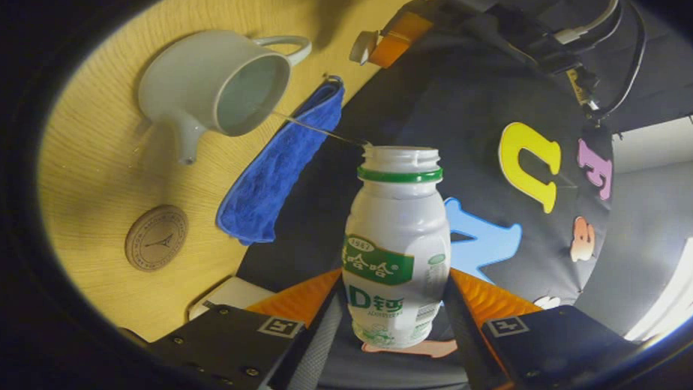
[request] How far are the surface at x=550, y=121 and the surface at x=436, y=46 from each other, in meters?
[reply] Approximately 0.491 meters.
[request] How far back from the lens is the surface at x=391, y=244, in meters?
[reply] Roughly 0.096 meters from the viewpoint.
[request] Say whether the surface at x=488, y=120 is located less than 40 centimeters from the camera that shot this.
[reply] no
